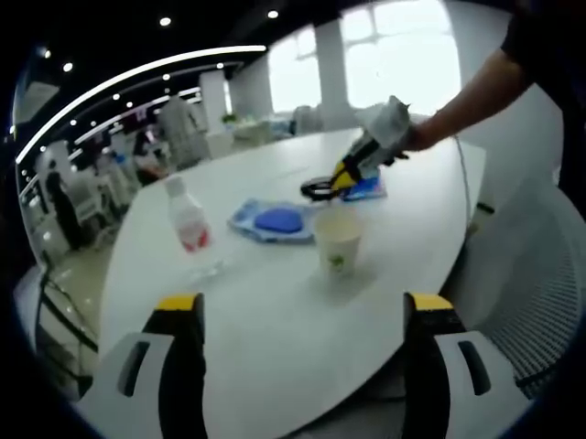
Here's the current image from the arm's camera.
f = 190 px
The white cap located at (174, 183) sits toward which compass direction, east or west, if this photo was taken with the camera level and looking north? West
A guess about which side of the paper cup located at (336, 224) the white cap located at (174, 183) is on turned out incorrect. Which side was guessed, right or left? Right
